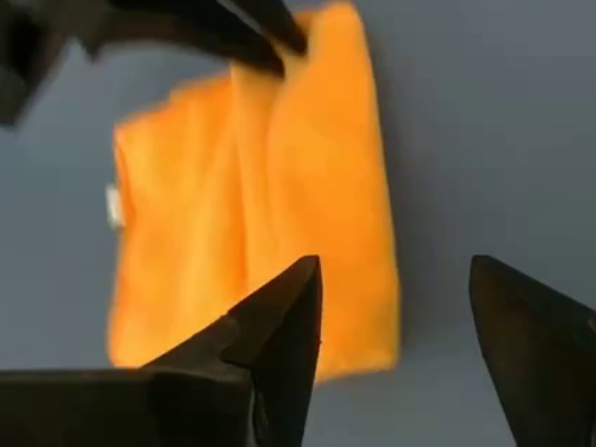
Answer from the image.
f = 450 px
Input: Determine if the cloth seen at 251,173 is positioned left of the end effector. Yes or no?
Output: Yes
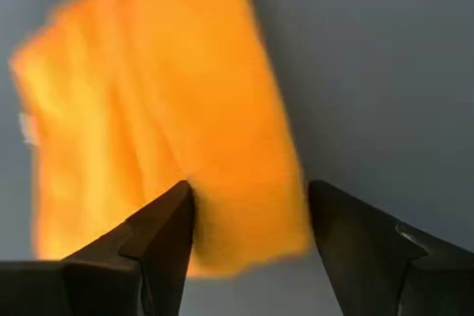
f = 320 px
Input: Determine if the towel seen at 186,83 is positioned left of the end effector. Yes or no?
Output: Yes
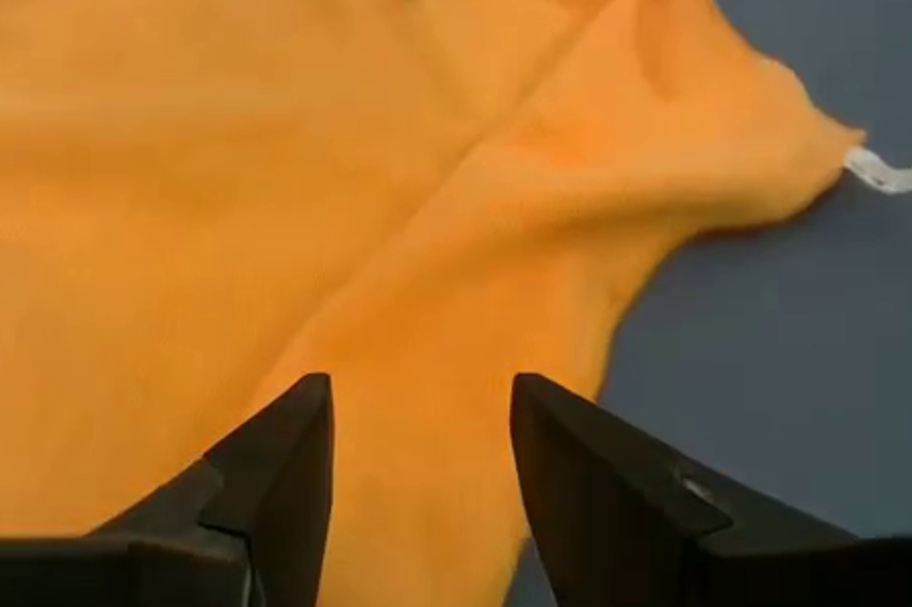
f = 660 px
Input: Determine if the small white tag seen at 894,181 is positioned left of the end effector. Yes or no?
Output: No
